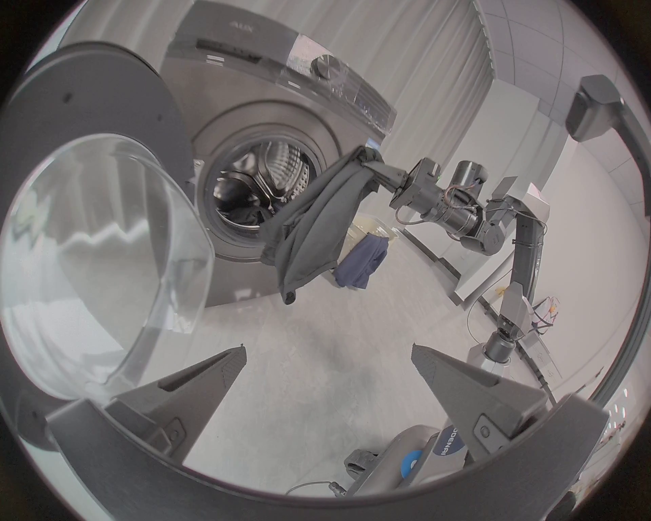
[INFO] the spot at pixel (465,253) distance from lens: 211.7 cm.
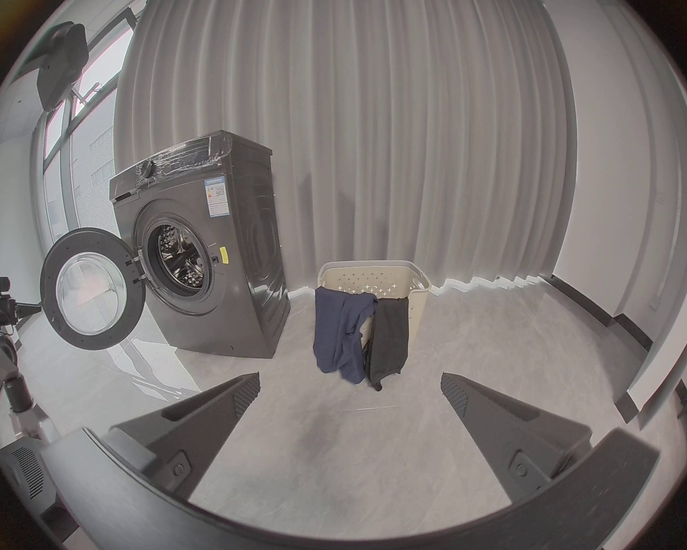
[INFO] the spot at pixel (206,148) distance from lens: 40.1 cm.
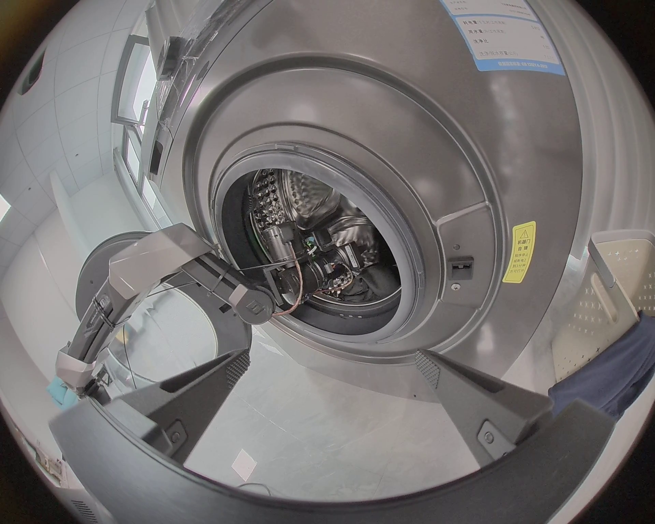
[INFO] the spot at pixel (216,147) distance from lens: 16.1 cm.
